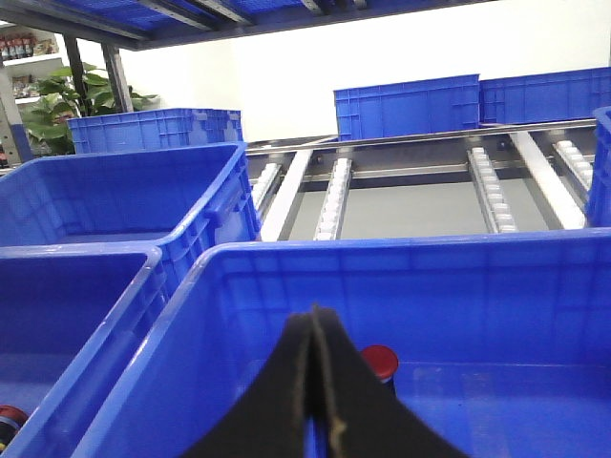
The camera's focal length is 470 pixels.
From the look of it, the surface at (267, 310) is 0.52 meters from the camera.
Of the surface at (127, 116) and the surface at (286, 291), the one in front from the camera's view is the surface at (286, 291).
From the surface at (302, 188) to the surface at (127, 116) it is 0.86 meters.
The distance between the camera and the surface at (302, 188) comes out to 1.02 meters.
